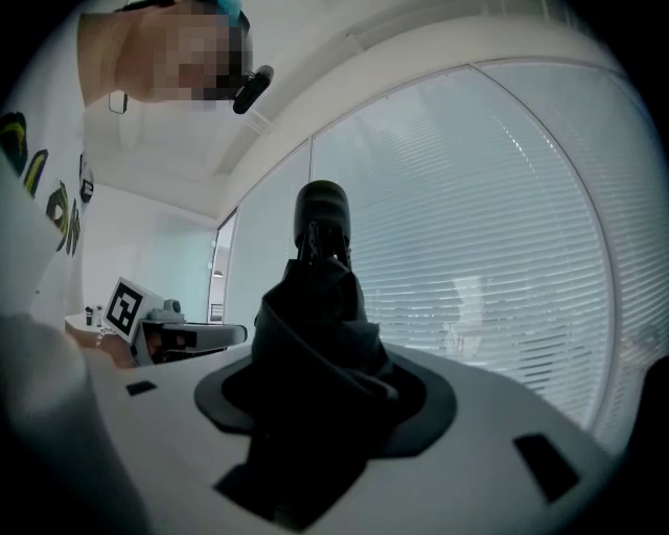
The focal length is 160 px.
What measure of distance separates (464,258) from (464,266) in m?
0.023

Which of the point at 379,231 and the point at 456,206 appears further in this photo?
the point at 379,231

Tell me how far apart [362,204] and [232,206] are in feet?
5.661

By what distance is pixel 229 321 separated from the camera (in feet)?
3.820

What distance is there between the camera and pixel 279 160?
3.628ft

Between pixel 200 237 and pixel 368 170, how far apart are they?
7.671ft

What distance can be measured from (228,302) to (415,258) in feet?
4.778

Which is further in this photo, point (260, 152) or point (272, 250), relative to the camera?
point (260, 152)

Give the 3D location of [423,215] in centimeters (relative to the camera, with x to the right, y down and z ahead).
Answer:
(28.4, -15.9, 45.2)

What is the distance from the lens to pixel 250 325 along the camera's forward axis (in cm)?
94.3

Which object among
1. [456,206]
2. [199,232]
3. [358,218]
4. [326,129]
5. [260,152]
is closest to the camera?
[456,206]

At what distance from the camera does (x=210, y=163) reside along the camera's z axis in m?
1.868

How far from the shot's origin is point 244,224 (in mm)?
1287

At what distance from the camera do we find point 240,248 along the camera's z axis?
122.9 centimetres

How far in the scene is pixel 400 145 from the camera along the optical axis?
0.530m

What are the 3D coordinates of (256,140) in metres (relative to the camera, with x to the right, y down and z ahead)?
(-1.095, -1.765, 1.746)

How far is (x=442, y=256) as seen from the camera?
403mm

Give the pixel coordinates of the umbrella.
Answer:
(318, 334)
